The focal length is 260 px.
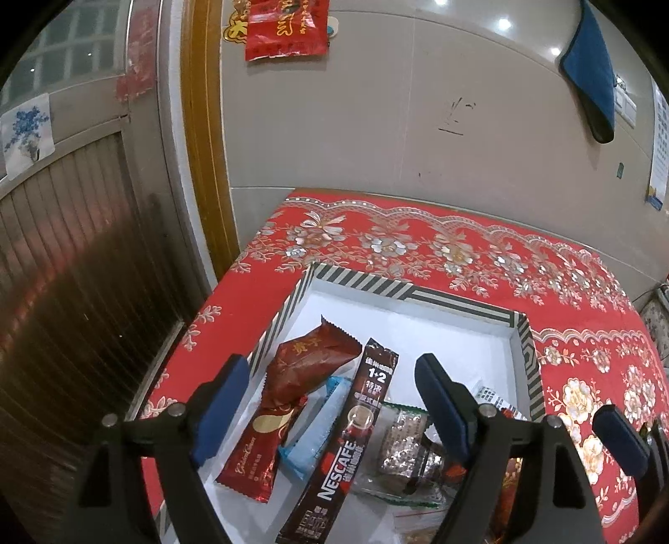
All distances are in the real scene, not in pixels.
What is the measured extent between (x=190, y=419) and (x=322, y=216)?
0.371 m

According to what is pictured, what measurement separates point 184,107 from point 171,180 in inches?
5.68

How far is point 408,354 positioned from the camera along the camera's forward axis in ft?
0.686

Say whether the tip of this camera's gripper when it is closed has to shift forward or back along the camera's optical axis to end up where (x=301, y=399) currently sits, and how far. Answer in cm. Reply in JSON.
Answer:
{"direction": "forward", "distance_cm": 3.4}

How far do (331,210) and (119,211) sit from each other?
352 millimetres

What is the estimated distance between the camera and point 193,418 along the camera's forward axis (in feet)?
0.207

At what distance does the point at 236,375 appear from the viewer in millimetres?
93

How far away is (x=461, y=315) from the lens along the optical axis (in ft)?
0.731

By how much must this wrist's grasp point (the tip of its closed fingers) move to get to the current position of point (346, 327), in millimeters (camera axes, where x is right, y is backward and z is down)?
(15, -99, 1)

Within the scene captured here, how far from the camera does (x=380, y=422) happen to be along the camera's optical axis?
139mm

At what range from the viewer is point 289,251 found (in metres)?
0.323

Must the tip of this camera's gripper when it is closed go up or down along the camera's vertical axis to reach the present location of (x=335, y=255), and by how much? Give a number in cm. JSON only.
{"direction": "up", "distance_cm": 7.6}

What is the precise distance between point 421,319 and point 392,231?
17.8 centimetres

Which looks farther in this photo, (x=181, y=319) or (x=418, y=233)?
(x=181, y=319)

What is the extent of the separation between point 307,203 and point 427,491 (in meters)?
0.435

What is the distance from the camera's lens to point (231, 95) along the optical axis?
384 mm

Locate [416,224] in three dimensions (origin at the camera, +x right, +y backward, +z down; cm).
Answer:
(14.0, -39.5, -10.3)

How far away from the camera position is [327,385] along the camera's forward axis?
0.170 metres

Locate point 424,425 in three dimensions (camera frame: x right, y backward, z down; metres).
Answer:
(0.057, -0.134, 0.084)

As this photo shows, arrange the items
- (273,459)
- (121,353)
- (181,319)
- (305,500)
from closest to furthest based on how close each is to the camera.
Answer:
(305,500) < (273,459) < (121,353) < (181,319)

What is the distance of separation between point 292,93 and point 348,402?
1.655ft

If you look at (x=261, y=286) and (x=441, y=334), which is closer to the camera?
(x=441, y=334)

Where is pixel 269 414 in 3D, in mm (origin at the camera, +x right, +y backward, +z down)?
(-42, -156, 85)

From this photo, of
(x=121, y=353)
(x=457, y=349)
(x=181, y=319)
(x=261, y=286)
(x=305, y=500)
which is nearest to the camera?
(x=305, y=500)

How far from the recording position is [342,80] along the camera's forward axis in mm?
356

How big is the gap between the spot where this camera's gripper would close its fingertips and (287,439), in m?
0.075

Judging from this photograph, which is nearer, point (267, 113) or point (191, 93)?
point (191, 93)
